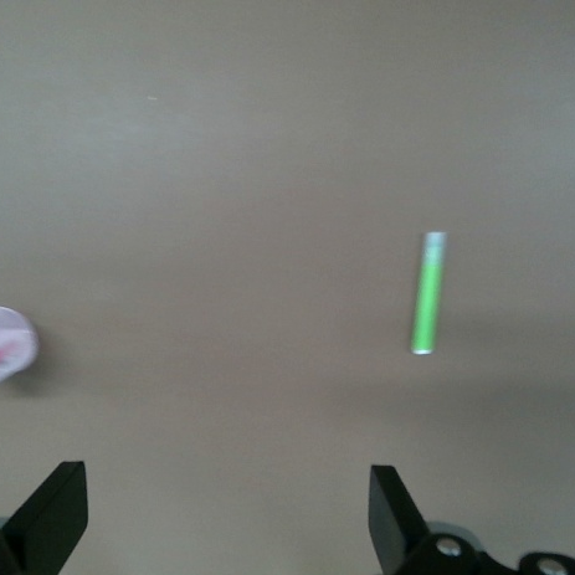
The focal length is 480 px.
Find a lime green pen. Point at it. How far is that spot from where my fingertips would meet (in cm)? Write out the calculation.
Where the fingertips would meet: pixel (233, 475), depth ≈ 16.4 cm
Lime green pen: pixel (429, 292), depth ≈ 50.8 cm
Ahead = object depth - fingertip depth = 50.8 - 16.4 = 34.4 cm
Right of the fingertips ≈ 18.4 cm
Down from the fingertips ≈ -6.8 cm
Total distance = sqrt(ahead^2 + right^2 + down^2) = sqrt(34.4^2 + 18.4^2 + (-6.8)^2) = 39.6 cm
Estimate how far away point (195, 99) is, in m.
0.501
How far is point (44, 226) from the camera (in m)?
0.546
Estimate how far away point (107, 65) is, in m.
0.503
